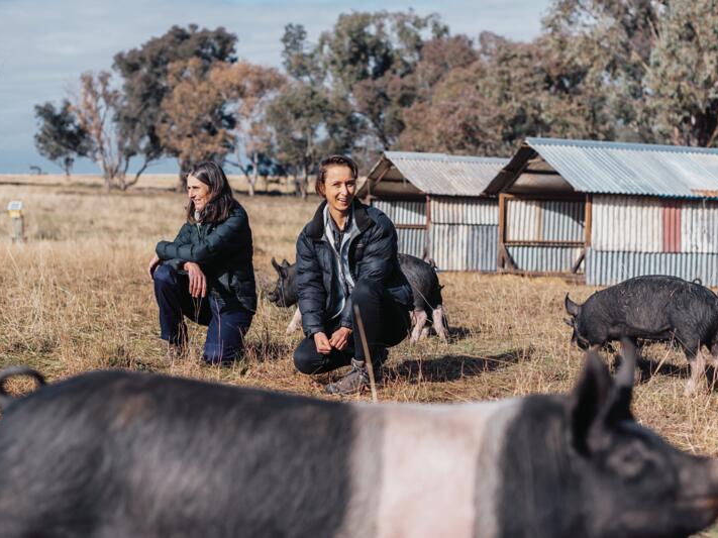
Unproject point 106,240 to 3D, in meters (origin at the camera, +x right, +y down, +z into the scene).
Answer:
(-5.21, -0.58, 17.49)

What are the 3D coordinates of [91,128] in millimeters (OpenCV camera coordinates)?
(-20447, -10726, 64774)

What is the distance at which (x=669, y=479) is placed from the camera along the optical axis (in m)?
2.01

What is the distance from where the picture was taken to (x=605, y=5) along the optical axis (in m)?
32.2

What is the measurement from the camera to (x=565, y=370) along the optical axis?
21.9 ft

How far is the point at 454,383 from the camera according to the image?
630 centimetres

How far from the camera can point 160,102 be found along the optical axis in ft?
218

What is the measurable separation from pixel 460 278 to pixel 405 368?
9.57m

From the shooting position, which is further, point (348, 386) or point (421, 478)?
point (348, 386)

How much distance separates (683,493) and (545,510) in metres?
0.35

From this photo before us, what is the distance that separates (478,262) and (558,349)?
43.3 ft

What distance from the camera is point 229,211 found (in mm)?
6385

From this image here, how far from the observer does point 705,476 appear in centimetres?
201

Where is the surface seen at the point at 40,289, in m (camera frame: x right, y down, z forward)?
(-3.18, 0.20, 8.47)

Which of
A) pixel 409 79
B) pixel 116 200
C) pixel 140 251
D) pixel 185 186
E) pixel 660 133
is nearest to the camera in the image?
pixel 185 186

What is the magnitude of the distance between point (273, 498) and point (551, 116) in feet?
113

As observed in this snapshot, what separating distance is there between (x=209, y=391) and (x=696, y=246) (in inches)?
657

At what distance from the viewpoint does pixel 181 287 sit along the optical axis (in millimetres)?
6479

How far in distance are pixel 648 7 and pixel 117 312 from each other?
1148 inches

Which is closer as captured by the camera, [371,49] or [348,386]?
[348,386]

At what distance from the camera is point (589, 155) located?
1825 centimetres

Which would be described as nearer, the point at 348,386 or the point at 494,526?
the point at 494,526

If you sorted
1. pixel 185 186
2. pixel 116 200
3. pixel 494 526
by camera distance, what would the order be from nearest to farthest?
1. pixel 494 526
2. pixel 185 186
3. pixel 116 200
